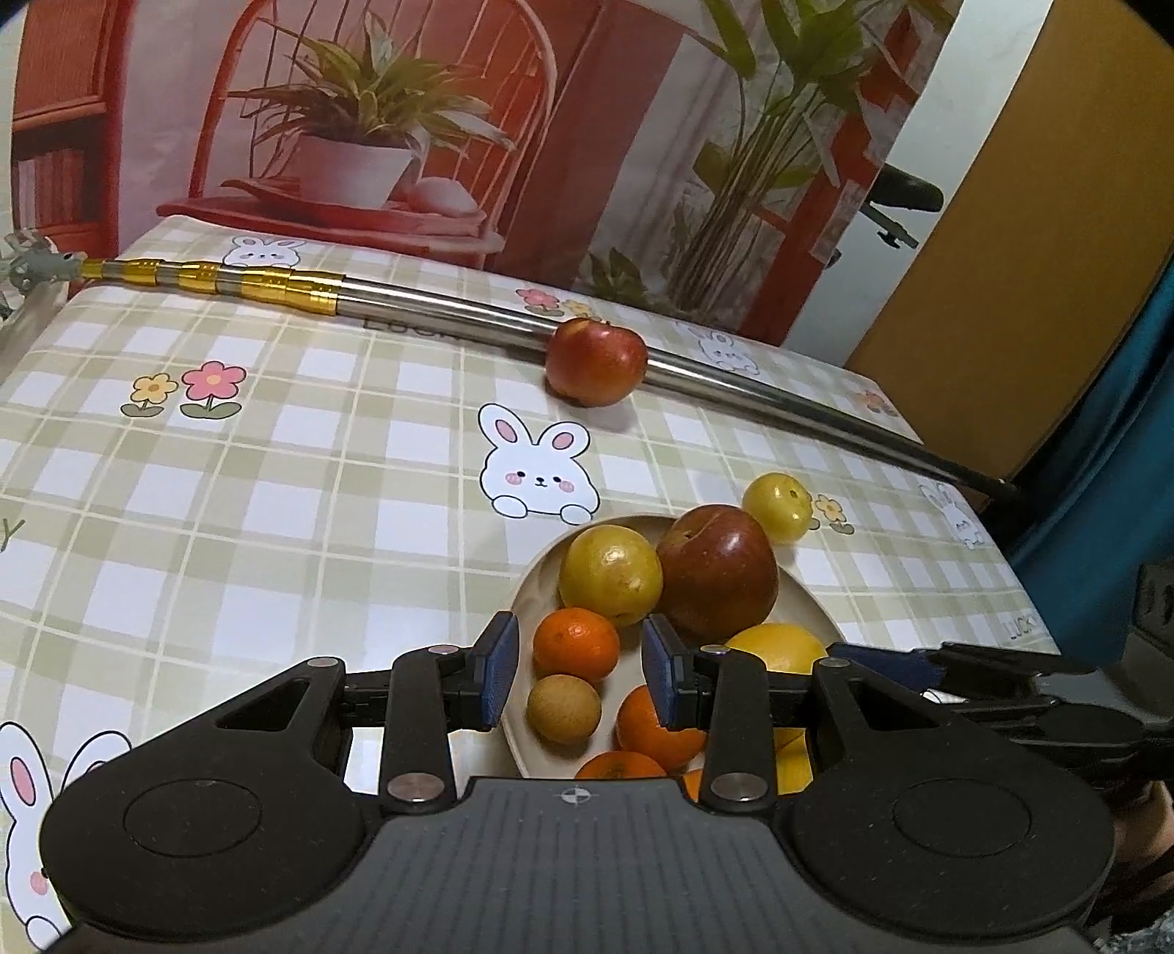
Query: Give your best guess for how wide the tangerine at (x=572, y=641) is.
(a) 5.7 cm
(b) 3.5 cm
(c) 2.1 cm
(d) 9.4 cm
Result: (b)
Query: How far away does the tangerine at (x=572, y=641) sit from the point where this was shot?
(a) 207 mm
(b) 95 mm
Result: (a)
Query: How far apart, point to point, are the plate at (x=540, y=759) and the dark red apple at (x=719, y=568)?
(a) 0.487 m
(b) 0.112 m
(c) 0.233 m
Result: (b)
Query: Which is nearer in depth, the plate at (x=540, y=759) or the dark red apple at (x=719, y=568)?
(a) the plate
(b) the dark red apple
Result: (a)
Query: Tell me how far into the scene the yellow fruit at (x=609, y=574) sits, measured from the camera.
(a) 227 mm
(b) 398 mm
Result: (a)
